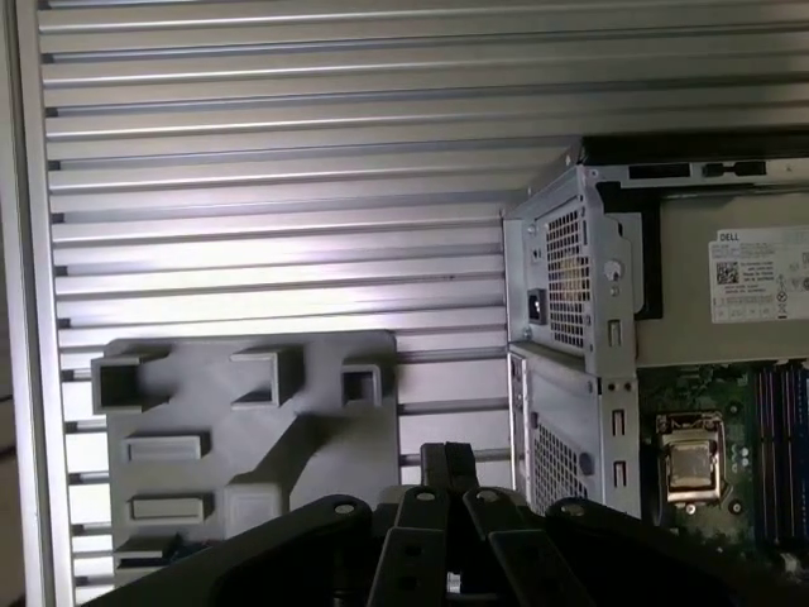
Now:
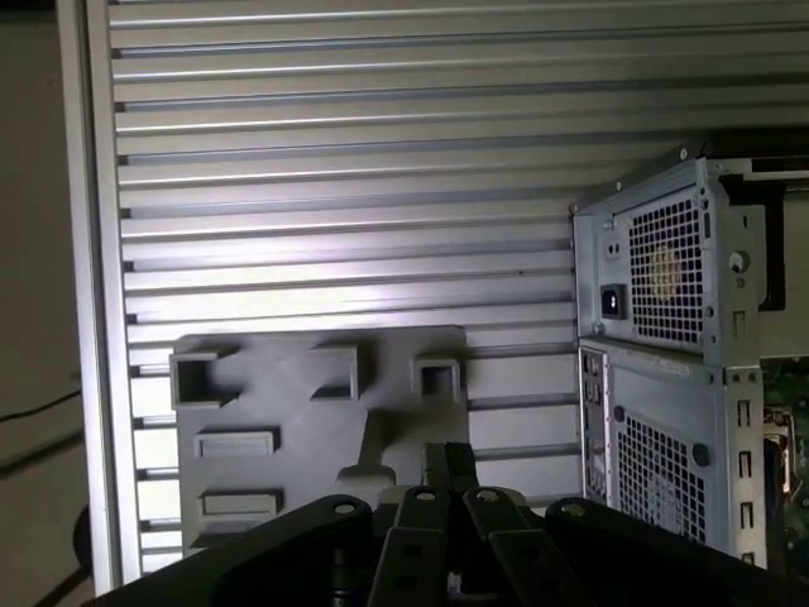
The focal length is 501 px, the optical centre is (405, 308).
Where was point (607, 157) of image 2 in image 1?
[538, 161]
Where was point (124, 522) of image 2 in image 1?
[56, 527]
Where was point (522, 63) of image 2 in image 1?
[452, 67]
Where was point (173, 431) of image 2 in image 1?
[104, 435]
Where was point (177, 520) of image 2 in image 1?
[108, 524]
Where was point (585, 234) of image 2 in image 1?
[516, 238]
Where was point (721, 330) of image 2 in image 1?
[596, 339]
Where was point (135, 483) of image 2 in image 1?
[67, 487]
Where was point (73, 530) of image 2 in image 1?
hidden
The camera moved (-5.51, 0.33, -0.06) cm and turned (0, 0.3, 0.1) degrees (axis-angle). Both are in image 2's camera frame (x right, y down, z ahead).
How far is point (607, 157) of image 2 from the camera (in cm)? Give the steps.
Match in image 1: (538, 161)
Lens distortion: small
Corrected for the turn = (538, 161) rotated by (0, -0.3, -0.1) degrees = (535, 161)
Parallax in x = 535 - 607 = -72 px
Pixels from centre = 535 - 405 = 130 px
Depth = (focal length · move right - pixels from centre · move ahead) / parallax = (501 · (-5.51) - 130 · (-0.06)) / (-72) = (-2760.51 - (-7.8)) / (-72) = -2752.71 / (-72) = 38.2 cm
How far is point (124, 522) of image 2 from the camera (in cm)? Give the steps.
Match in image 1: (56, 527)
Lens distortion: small
Corrected for the turn = (56, 527) rotated by (0, -0.3, -0.1) degrees = (52, 528)
Parallax in x = 52 - 124 = -72 px
Pixels from centre = 52 - 405 = -353 px
Depth = (focal length · move right - pixels from centre · move ahead) / parallax = (501 · (-5.51) - (-353) · (-0.06)) / (-72) = (-2760.51 - 21.18) / (-72) = -2781.69 / (-72) = 38.6 cm
